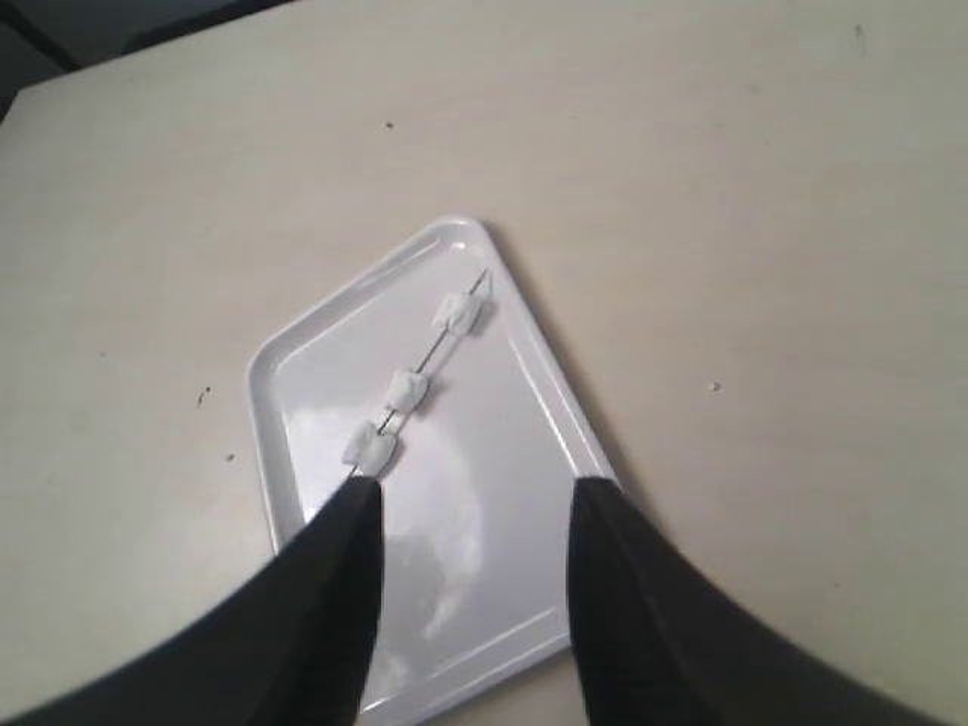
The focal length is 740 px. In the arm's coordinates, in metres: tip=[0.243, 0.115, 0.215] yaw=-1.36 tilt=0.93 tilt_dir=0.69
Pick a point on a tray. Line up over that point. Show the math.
Tray: at (499, 442)
Going straight down, the gripper lands at: (769, 624)
Gap right in the image ≈ -0.123 m
Gap up in the image ≈ 0.092 m
Image right, in the arm's axes = (cos(yaw), sin(yaw)) = (cos(-1.36), sin(-1.36)) = (0.209, -0.978)
Image up, in the arm's axes = (-sin(yaw), cos(yaw)) = (0.978, 0.209)
Move = gap right × image right + gap up × image up = -0.123 × (0.209, -0.978) + 0.092 × (0.978, 0.209) = (0.064, 0.140) m
Target = tip + move = (0.243, 0.115) + (0.064, 0.140) = (0.307, 0.255) m
Length of the move = √(0.064² + 0.140²) = 0.154 m
Lined up to begin with (within 0.02 m)? 0.154 ≥ 0.02, so no
